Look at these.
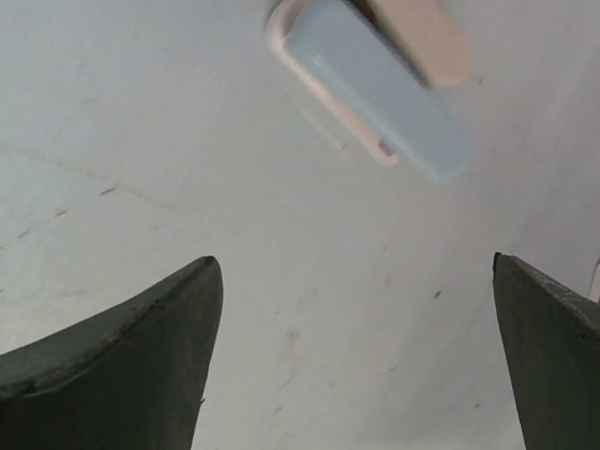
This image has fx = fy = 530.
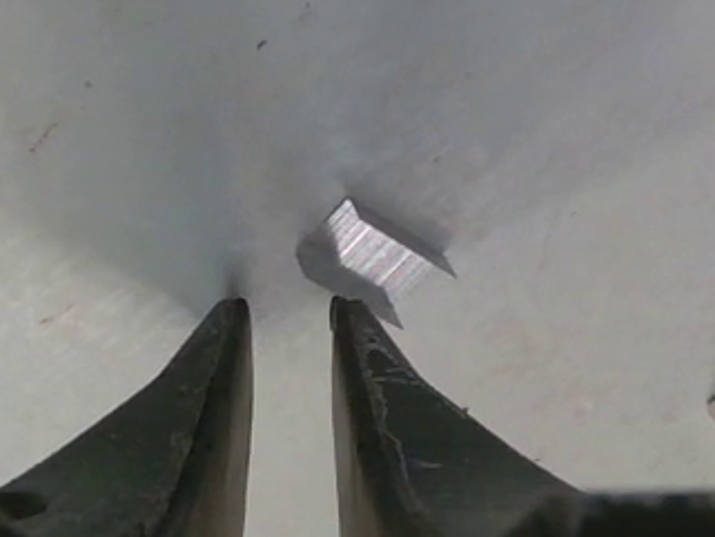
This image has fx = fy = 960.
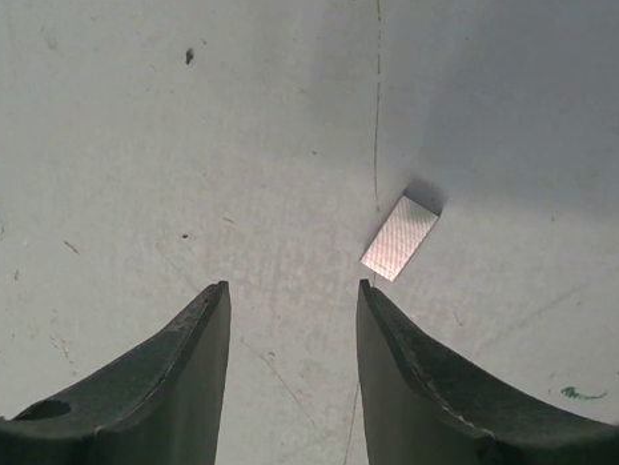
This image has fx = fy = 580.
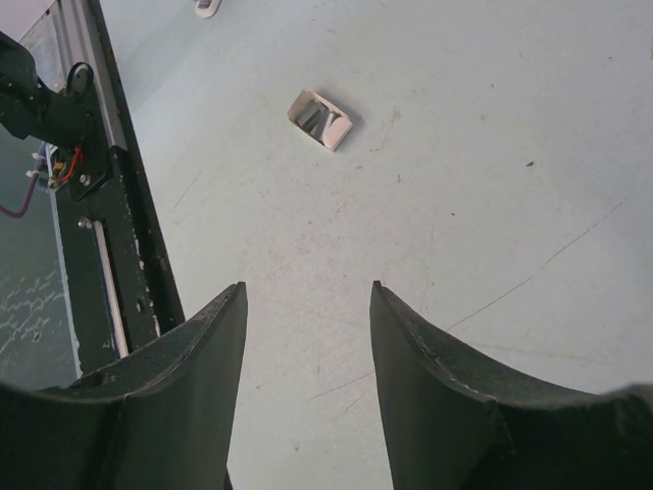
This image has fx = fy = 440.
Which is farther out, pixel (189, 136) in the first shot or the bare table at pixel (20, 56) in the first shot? Pixel (189, 136) in the first shot, I'd say.
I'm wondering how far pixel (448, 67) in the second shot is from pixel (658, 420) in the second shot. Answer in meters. Straight line: 0.105 metres.
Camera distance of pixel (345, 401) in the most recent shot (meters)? 0.333 metres from the camera.
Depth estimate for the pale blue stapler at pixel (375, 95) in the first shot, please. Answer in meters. 0.220 metres from the camera.
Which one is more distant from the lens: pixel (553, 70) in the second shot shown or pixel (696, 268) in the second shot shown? Pixel (696, 268) in the second shot shown is more distant.
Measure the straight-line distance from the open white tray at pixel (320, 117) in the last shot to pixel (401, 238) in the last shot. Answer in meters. roughly 0.137 metres
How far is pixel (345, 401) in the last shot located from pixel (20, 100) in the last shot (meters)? roughly 0.464 metres
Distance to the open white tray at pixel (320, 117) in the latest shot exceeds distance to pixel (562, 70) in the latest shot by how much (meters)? 0.081 metres, approximately.
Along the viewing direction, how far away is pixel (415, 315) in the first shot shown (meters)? Estimated at 0.364 metres.
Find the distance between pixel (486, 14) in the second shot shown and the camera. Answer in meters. Looks like 0.129 metres.
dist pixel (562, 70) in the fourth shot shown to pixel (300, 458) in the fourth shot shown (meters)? They're about 0.345 metres apart.
